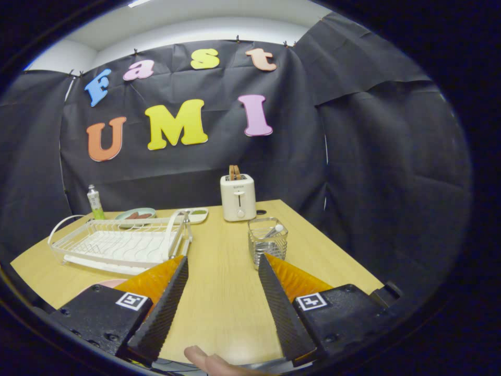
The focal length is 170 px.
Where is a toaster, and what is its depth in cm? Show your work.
Position in the image: (237, 197)
Opposite edges: (221, 199), (255, 196)
Size in the image = √((255 − 221)² + (199 − 196)²) = 34 px
Physical size ≈ 11.8 cm
Distance from the camera = focal length × physical size / size in the image = 170 × 11.8 / 34 = 59.0 cm
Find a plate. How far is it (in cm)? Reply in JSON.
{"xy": [109, 283], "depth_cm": 23.5}
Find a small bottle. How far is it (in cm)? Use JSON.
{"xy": [95, 202], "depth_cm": 59.5}
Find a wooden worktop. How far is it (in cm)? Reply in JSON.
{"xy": [221, 302], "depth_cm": 23.1}
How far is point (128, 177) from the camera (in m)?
0.861
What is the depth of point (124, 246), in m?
0.407
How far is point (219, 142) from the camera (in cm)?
87.5
